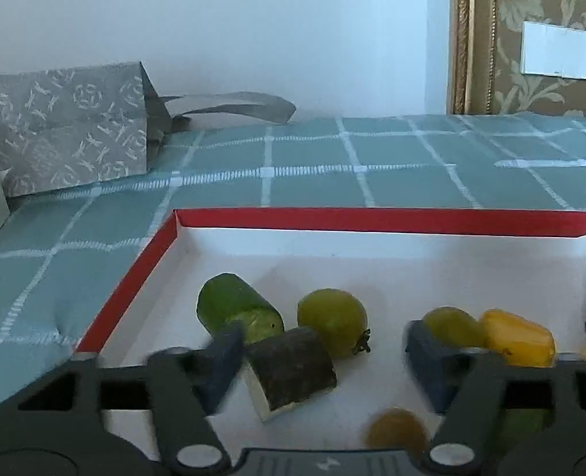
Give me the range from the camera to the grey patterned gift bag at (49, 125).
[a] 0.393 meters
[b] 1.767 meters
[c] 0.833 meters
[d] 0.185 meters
a
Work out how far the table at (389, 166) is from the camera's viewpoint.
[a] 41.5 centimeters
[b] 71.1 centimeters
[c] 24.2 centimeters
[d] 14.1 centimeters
a
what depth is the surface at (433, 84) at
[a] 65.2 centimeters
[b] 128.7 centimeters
a
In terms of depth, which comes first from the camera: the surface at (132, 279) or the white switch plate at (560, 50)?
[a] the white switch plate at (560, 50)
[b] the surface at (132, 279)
b
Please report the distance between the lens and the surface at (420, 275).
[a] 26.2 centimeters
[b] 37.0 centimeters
a
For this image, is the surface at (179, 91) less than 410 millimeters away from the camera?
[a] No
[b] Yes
a
